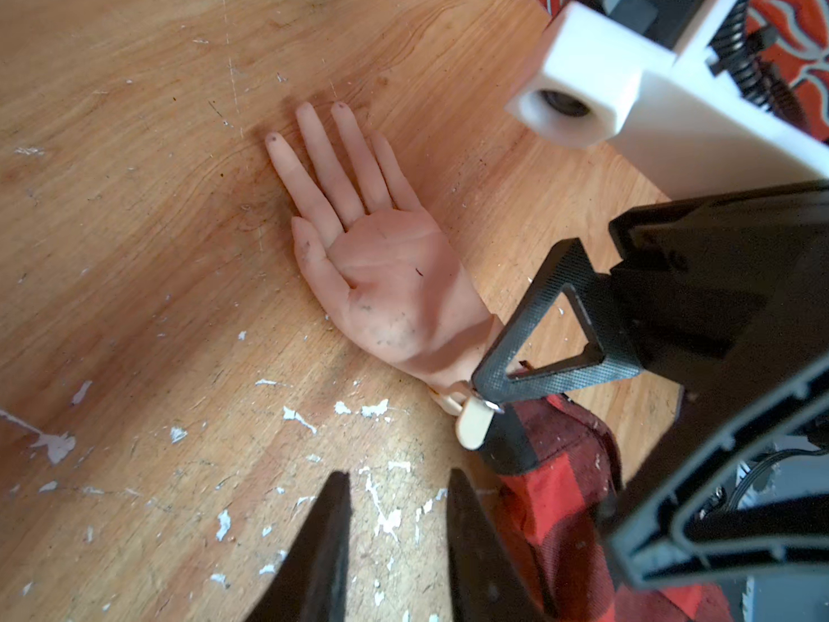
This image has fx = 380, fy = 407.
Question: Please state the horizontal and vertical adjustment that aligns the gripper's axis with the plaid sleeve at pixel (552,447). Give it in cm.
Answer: Shift 8.1 cm to the right and 7.4 cm down.

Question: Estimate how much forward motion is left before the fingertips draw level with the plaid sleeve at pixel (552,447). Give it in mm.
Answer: About 73 mm along the axis.

